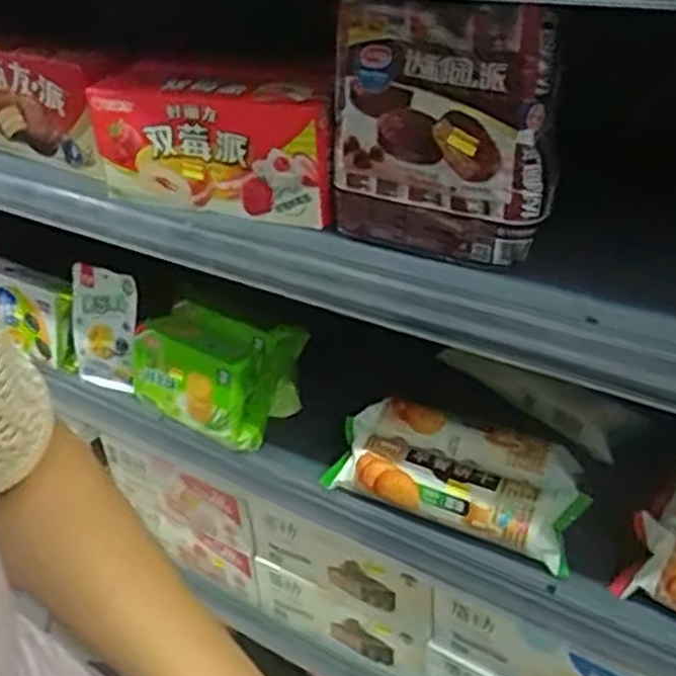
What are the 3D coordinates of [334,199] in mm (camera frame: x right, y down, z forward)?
(-3, -113, 603)

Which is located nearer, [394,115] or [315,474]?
[394,115]

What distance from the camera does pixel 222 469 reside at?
2.702ft

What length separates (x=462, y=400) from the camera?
0.880 m

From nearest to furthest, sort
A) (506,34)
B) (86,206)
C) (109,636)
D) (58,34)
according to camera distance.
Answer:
(109,636)
(506,34)
(86,206)
(58,34)

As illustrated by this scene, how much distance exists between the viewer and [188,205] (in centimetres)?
65.6

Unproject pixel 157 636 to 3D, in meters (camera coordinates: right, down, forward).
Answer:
(-0.087, 0.143, 0.367)

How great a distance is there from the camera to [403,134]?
0.533 m

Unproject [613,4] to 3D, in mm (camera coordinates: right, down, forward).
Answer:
(139, -168, 372)

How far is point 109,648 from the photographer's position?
36.4cm

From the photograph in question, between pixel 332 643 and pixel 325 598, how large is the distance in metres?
0.069

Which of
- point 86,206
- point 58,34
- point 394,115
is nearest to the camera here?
point 394,115

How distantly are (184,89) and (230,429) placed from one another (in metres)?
0.355

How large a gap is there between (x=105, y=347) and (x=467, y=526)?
457mm

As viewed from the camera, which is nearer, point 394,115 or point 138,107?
point 394,115

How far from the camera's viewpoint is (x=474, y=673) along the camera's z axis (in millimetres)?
793

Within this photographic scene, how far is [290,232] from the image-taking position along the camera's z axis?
0.618 m

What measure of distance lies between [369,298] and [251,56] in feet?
1.060

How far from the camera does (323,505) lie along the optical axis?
0.758m

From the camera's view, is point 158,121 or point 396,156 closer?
point 396,156

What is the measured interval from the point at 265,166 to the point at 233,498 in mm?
407

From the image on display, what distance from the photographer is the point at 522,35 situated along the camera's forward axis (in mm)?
463

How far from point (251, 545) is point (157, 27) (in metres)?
0.606
